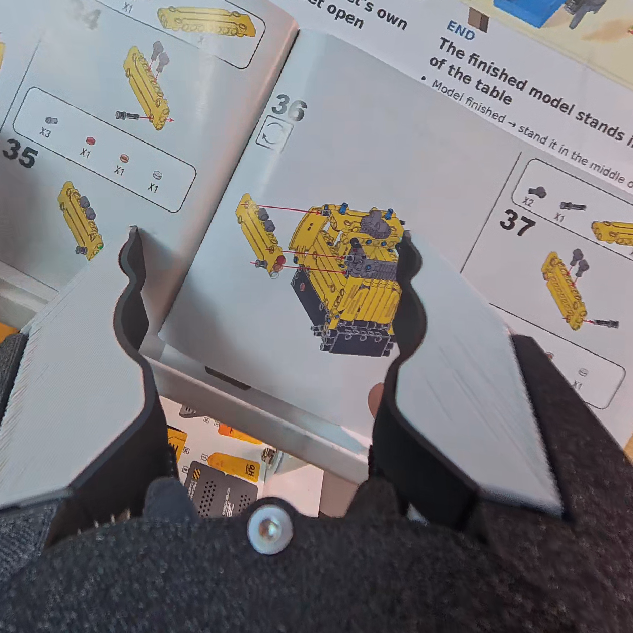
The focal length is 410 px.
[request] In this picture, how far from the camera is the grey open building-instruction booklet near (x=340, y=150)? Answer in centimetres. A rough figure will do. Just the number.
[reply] 14
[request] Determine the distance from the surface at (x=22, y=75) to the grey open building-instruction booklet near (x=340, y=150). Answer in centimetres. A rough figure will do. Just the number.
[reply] 11
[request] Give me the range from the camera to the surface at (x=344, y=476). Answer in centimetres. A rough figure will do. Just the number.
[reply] 16
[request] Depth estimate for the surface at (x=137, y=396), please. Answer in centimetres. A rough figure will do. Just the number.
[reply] 7
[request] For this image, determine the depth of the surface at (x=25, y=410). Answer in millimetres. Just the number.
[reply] 68
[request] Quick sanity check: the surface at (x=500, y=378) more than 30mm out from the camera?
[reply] Yep.
